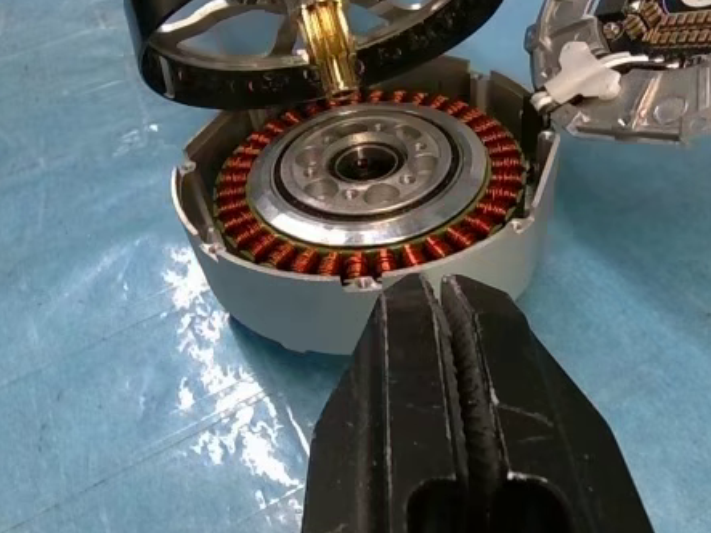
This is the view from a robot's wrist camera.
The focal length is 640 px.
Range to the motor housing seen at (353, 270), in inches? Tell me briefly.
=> From the lens, the motor housing seen at (353, 270) is about 5.5 inches away.
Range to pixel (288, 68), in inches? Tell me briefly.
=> From the lens, pixel (288, 68) is about 7.0 inches away.
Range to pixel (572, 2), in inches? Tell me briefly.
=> From the lens, pixel (572, 2) is about 6.5 inches away.
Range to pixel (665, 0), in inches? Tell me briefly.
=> From the lens, pixel (665, 0) is about 5.9 inches away.
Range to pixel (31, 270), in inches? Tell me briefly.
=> From the lens, pixel (31, 270) is about 7.8 inches away.
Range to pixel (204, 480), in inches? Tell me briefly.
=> From the lens, pixel (204, 480) is about 6.1 inches away.
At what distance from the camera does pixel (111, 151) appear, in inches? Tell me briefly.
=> Pixel (111, 151) lies at roughly 9.0 inches from the camera.
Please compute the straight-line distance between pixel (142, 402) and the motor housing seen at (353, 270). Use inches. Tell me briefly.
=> Taking depth into account, pixel (142, 402) and the motor housing seen at (353, 270) are 2.8 inches apart.
